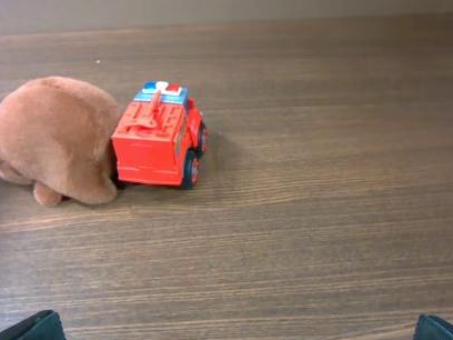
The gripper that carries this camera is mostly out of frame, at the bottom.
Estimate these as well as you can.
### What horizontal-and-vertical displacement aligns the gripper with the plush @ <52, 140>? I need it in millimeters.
136 mm to the left, 1 mm up

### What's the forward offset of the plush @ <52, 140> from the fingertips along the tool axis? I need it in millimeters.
approx. 183 mm

